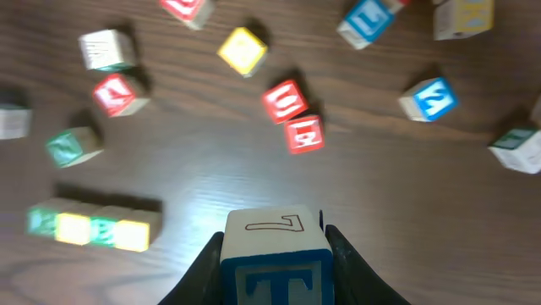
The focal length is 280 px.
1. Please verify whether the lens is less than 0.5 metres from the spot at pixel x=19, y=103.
yes
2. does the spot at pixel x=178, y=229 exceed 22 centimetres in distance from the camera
yes
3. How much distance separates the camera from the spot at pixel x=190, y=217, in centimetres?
~29.9 centimetres
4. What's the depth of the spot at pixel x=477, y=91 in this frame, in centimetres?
~26.9 centimetres
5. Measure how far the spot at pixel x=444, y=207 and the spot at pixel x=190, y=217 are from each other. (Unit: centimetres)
~27.1 centimetres
